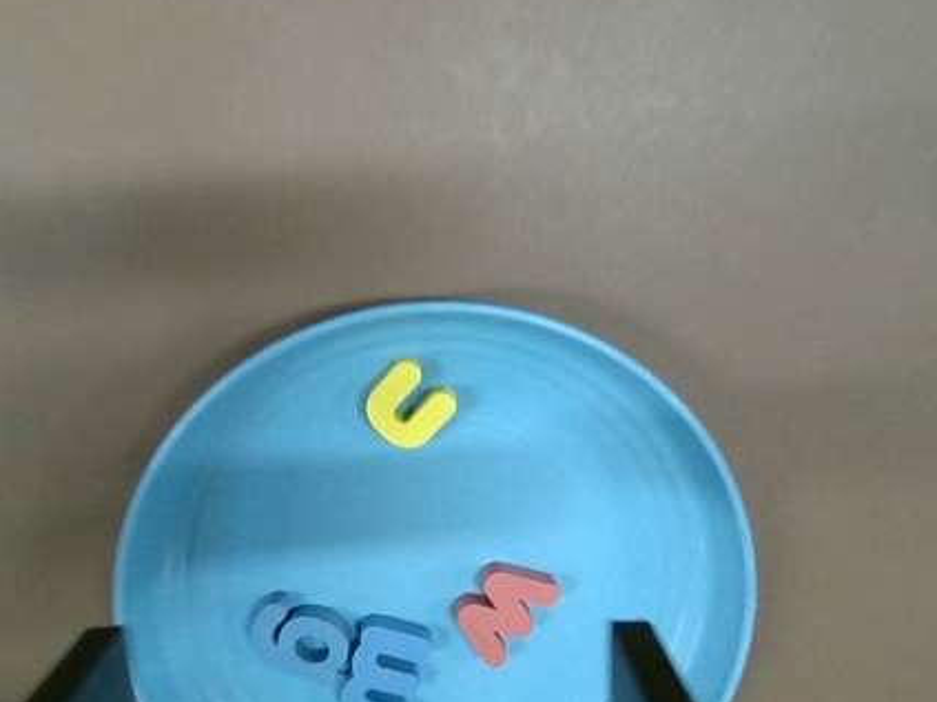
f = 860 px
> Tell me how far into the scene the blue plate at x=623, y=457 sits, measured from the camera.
about 0.267 m
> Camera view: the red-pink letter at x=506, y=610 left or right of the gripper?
right
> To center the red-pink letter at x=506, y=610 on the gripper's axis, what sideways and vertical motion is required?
right: 0.037 m / down: 0.045 m
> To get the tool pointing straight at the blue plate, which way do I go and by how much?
right: 0.073 m / up: 0.007 m
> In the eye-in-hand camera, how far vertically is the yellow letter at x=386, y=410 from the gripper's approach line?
up: 0.023 m
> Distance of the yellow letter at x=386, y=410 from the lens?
about 0.260 m
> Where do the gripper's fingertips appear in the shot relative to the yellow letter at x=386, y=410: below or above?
below
